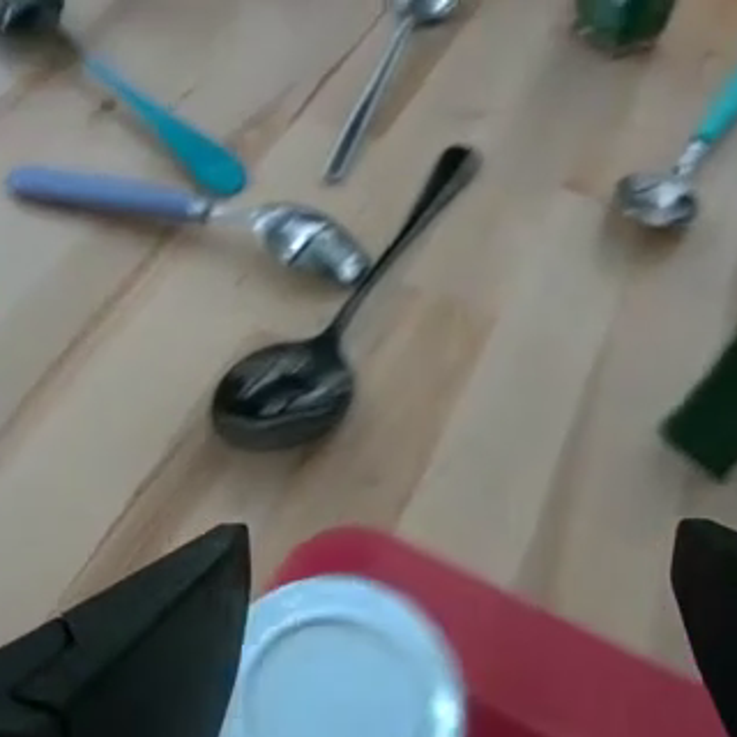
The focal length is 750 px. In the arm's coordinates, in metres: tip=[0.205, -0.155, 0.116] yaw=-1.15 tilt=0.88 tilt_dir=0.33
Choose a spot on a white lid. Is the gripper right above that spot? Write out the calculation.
White lid: at (346, 717)
Where the gripper would land: (434, 607)
Offset right in the image ≈ -0.015 m
Offset up in the image ≈ -0.019 m
Image right, in the arm's axes = (cos(yaw), sin(yaw)) = (cos(-1.15), sin(-1.15)) = (0.408, -0.913)
Image up, in the arm's axes = (-sin(yaw), cos(yaw)) = (0.913, 0.408)
Move = offset right × image right + offset up × image up = -0.015 × (0.408, -0.913) + (-0.019) × (0.913, 0.408) = (-0.023, 0.006) m
New position = tip + move = (0.205, -0.155) + (-0.023, 0.006) = (0.182, -0.149) m
Length of the move = √((-0.023)² + 0.006²) = 0.024 m
Lined up (within 0.02 m)? 0.024 ≥ 0.02, so no
